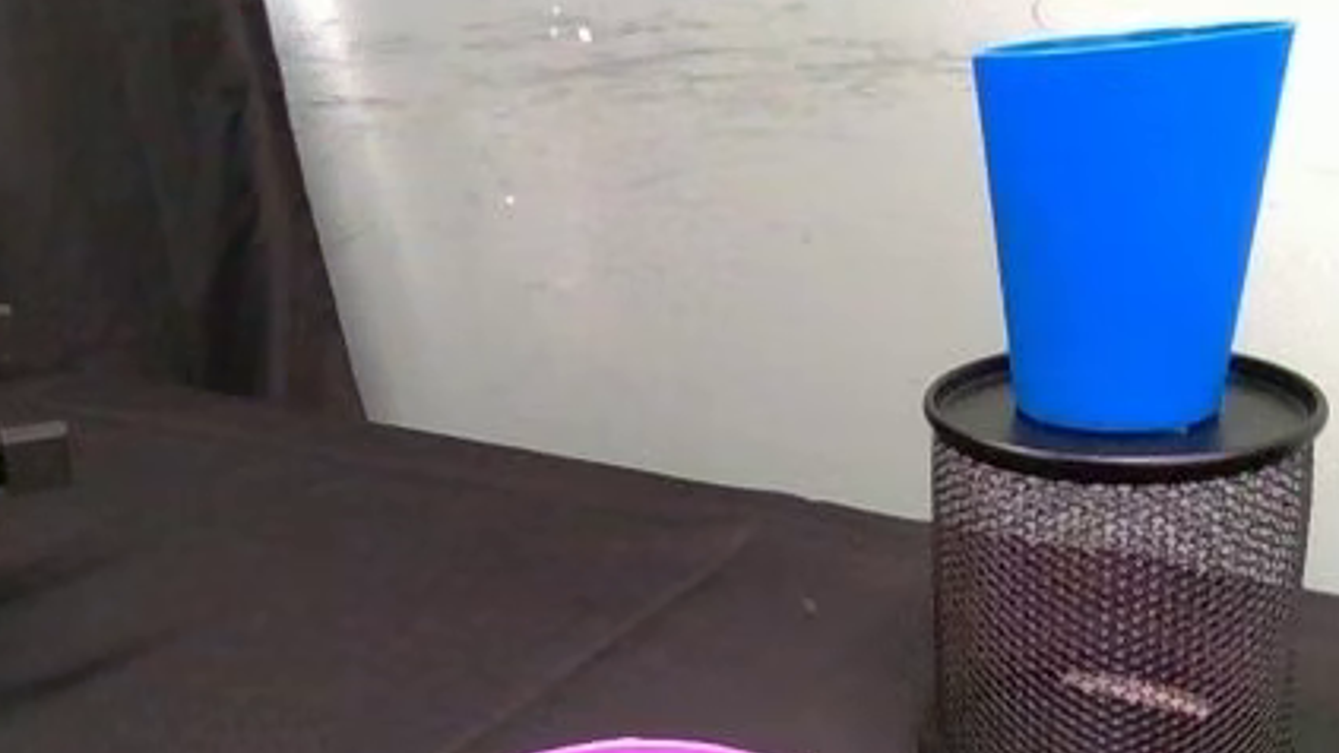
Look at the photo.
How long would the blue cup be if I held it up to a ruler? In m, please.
~0.084 metres
